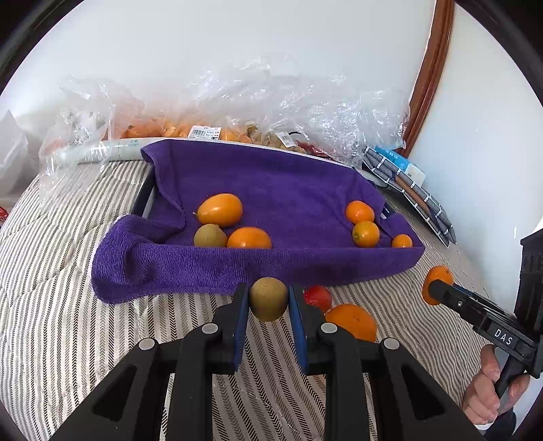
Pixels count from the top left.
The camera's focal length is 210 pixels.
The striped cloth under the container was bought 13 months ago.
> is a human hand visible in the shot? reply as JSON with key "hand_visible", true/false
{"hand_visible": true}
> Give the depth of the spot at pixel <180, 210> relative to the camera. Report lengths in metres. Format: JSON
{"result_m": 0.188}
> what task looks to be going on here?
sorting or packing fruit
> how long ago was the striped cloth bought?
13 months ago
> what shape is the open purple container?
rectangular
